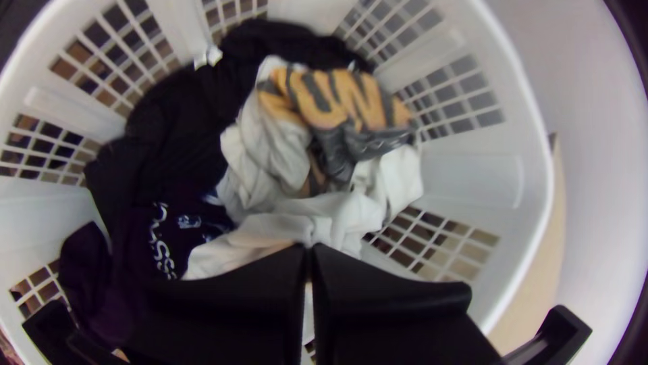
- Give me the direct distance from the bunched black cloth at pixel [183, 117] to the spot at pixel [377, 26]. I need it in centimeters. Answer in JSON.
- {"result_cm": 25.3}
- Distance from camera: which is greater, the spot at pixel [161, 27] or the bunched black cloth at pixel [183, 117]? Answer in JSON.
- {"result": "bunched black cloth at pixel [183, 117]"}
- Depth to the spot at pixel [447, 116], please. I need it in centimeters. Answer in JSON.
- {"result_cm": 23.0}
